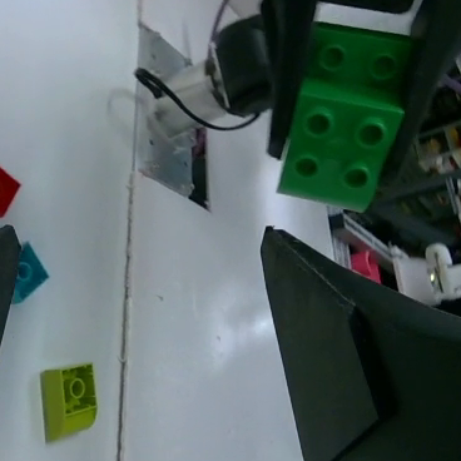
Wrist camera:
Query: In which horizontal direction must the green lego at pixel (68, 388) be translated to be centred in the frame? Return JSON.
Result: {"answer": "right"}
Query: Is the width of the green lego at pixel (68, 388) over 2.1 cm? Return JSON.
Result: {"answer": true}
